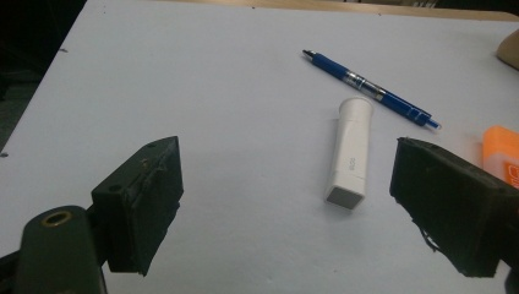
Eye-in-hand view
Let's figure out how wide the white capped tube at column 351, row 150 is. Answer in a sentence.
I'd put it at 21 mm.
I want to know how far the orange highlighter at column 502, row 152 is from the white capped tube at column 351, row 150. Tell me briefly.
~124 mm
Along the viewing direction, how far away is the white capped tube at column 351, row 150? Tell me briefly.
Depth: 174 mm.
Between the orange highlighter at column 502, row 152 and the blue pen at column 373, row 92, which is at greater depth? Tell me briefly.
Farther: the blue pen
